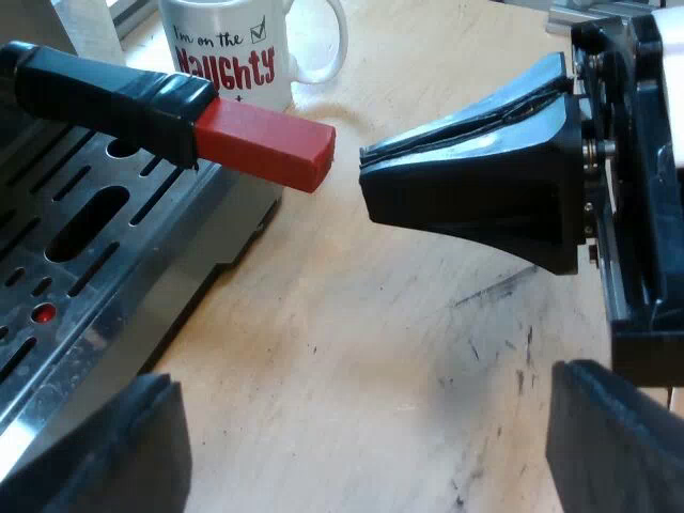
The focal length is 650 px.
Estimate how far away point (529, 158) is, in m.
0.178
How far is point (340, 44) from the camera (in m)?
0.466
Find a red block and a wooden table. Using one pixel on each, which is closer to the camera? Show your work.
Red block: at (267, 144), depth ≈ 21.9 cm
Wooden table: at (353, 353), depth ≈ 34.5 cm
Depths: 21.9 < 34.5
Closer to the camera: red block
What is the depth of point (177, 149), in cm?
22.8
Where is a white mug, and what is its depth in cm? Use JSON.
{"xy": [230, 48], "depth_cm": 41.7}
